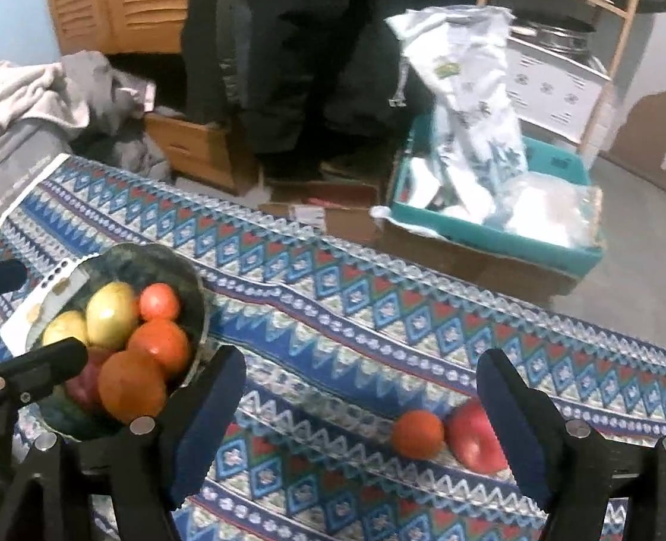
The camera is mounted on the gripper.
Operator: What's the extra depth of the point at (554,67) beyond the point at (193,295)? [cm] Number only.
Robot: 14.8
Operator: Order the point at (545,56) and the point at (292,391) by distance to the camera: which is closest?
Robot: point at (292,391)
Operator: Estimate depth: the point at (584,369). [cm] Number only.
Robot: 33.6
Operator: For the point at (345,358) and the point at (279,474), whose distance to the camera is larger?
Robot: point at (345,358)
